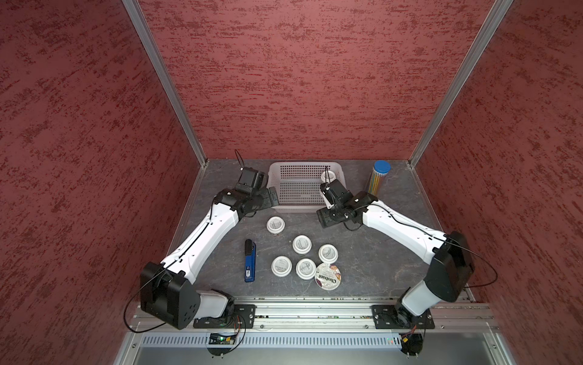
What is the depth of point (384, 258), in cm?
89.4
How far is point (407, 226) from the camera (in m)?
0.500
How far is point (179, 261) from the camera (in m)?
0.429
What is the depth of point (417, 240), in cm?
47.5
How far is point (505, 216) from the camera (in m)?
0.715
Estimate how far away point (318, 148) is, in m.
1.208
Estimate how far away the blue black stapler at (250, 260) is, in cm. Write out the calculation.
Real span ≈ 15.7 cm
Endpoints: (250, 239), (250, 282)
Span in pixels = 282 − 239 = 43 px
Focal length ≈ 220 px
Depth = focal length × real span / span in pixels = 220 × 15.7 / 43 = 80.3 cm
